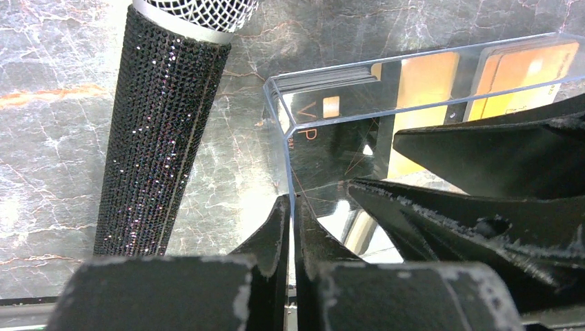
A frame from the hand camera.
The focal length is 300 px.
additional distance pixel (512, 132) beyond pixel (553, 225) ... 1.6 in.
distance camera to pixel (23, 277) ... 7.8 in.
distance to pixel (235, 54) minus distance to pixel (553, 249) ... 3.1 in.
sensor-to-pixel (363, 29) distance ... 6.3 in.
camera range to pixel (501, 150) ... 5.0 in.
